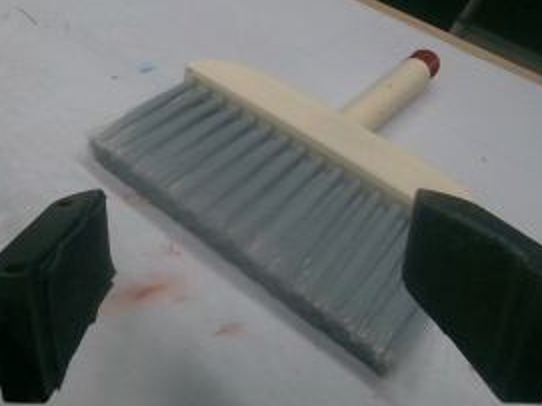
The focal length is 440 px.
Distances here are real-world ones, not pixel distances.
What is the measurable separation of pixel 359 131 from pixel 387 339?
100 millimetres

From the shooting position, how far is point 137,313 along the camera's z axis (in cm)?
14.3

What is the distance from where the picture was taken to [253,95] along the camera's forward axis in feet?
0.698

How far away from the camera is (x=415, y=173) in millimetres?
200

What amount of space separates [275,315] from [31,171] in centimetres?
11.5

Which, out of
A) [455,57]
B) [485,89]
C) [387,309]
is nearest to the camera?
[387,309]

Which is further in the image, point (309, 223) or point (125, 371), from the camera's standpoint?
point (309, 223)

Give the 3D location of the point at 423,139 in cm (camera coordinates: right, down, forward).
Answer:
(9.2, -3.9, 27.6)

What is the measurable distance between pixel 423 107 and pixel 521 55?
1.433 metres

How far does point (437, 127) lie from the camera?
0.292m

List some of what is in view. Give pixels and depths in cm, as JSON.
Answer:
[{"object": "bristles", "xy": [271, 191], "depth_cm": 18.1}]

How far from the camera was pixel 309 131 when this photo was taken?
202mm

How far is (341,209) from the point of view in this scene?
0.599 ft

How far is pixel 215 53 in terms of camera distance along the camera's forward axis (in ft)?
0.935

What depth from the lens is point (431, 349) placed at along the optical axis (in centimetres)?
16.9

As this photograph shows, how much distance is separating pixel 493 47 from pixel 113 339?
168.3cm

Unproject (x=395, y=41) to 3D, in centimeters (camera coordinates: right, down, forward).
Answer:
(10.4, -13.8, 38.2)

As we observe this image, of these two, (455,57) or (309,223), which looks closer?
(309,223)
